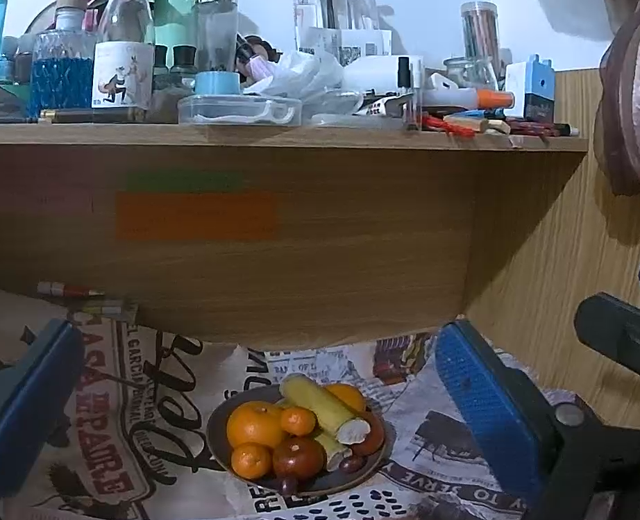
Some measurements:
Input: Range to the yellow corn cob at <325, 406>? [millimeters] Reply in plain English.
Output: Looking through the camera, the yellow corn cob at <325, 406> is about 412 mm away.
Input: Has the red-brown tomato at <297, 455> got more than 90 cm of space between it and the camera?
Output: nope
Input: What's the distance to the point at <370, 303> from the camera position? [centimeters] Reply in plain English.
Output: The range from the camera to the point at <370, 303> is 62.5 cm.
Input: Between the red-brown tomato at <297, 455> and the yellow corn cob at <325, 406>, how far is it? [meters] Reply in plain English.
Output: The yellow corn cob at <325, 406> and the red-brown tomato at <297, 455> sit about 0.059 m from each other.
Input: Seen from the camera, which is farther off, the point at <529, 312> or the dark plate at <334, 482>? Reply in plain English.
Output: Between the dark plate at <334, 482> and the point at <529, 312>, the one that lies farther from the camera is the point at <529, 312>.
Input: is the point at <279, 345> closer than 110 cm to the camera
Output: yep
